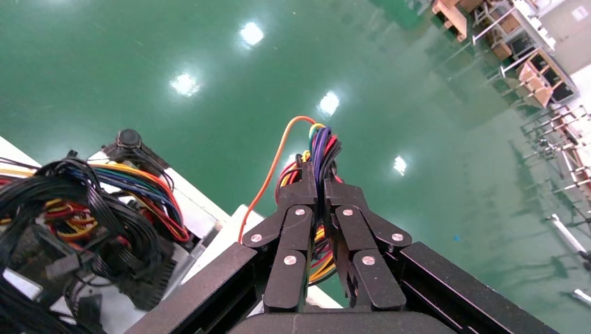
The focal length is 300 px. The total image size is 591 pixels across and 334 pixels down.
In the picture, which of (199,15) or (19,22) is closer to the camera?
(19,22)

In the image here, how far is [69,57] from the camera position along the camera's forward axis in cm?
140.5

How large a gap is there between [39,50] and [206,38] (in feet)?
2.868

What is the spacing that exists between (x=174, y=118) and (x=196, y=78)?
333mm

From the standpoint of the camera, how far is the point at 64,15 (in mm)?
1483

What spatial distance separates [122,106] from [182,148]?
1.109 ft

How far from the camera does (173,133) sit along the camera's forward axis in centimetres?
152.4

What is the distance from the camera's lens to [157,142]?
1.461 m

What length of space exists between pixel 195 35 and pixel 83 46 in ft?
2.080

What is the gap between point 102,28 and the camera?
5.121ft

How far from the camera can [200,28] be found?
6.354ft

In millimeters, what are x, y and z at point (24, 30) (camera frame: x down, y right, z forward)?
(-630, -1222, 1352)

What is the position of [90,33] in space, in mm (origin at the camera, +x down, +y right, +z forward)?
(-695, -1045, 1517)

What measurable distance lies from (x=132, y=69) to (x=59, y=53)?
0.300 meters

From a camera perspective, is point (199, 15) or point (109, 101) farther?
point (199, 15)

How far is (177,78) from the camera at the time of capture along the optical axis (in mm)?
1683

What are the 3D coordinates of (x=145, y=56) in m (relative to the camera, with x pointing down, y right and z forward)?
(-0.620, -0.823, 1.631)

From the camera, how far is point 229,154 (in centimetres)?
164.5

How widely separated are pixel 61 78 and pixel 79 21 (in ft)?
1.245

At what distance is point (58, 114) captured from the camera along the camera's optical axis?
4.199 ft
